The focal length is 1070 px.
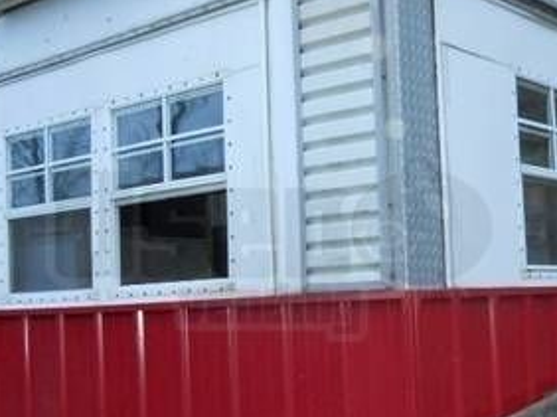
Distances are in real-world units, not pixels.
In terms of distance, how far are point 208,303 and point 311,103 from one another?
3.29 ft

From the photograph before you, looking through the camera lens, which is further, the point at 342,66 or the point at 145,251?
the point at 145,251

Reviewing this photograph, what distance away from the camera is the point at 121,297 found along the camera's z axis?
553cm

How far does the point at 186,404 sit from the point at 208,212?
92 cm

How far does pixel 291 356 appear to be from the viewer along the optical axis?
176 inches

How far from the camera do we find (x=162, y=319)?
5045 millimetres

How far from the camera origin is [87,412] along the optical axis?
17.8 feet

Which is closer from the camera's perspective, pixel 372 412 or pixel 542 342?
pixel 372 412

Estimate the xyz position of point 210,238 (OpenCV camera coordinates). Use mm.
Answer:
(-326, 142, 5128)

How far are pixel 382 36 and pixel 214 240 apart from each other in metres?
1.30

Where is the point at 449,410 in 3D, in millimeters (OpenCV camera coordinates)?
(689, 813, 4298)

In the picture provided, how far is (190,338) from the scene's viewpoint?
4905 mm

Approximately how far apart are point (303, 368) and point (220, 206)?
1.01 meters

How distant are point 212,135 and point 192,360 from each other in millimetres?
1076

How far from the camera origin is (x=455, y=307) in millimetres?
4402

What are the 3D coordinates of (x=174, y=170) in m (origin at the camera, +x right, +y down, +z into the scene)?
(-0.51, -0.19, 5.32)

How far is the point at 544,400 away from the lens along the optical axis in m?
4.72

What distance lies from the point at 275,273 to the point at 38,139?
2069mm

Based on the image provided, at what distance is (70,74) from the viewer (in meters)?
5.95

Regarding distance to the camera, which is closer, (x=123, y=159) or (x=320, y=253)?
(x=320, y=253)

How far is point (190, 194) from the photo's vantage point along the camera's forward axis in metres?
5.24
